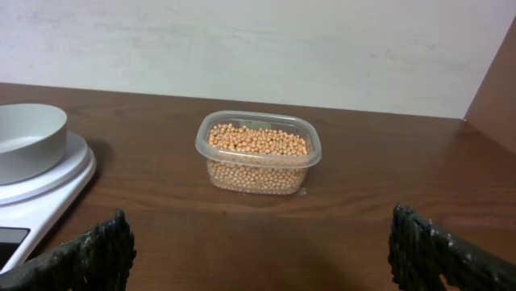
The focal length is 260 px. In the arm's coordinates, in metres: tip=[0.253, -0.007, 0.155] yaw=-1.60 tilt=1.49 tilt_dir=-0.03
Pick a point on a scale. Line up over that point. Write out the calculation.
Scale: pixel (36, 198)
Spot straight below the gripper: below the picture
Gap right in the picture ≈ -0.234 m
Gap up in the picture ≈ 0.151 m
Picture right, in the arm's axes = (cos(yaw), sin(yaw)) = (cos(-1.60), sin(-1.60)) = (-0.029, -1.000)
Picture up, in the arm's axes = (-sin(yaw), cos(yaw)) = (1.000, -0.029)
Move = gap right * picture right + gap up * picture up = -0.234 * (-0.029, -1.000) + 0.151 * (1.000, -0.029) = (0.158, 0.230) m
Target = tip + move = (0.253, -0.007) + (0.158, 0.230) = (0.411, 0.223) m
Length of the move = sqrt(0.158^2 + 0.230^2) = 0.279 m
Lined up before the move (within 0.02 m)? 0.279 >= 0.02, so no
